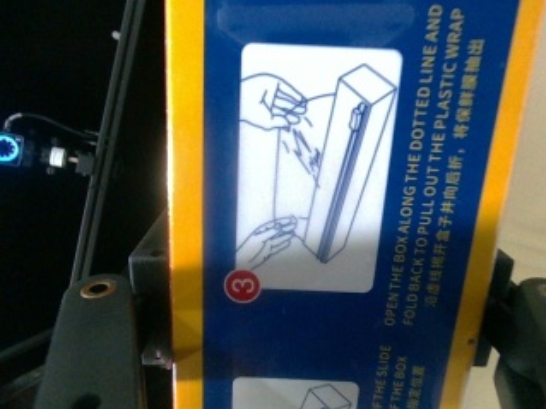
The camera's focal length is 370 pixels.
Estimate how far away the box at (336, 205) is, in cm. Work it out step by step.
True size ≈ 5.9 cm
Endpoints: (170, 205), (500, 205)
Size in the image = 500 - 170 = 330 px
Distance = focal length * true size / size in the image = 370 * 5.9 / 330 = 6.6 cm
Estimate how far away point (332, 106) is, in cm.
6.1
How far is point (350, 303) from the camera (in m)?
0.07
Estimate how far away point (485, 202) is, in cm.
6.5
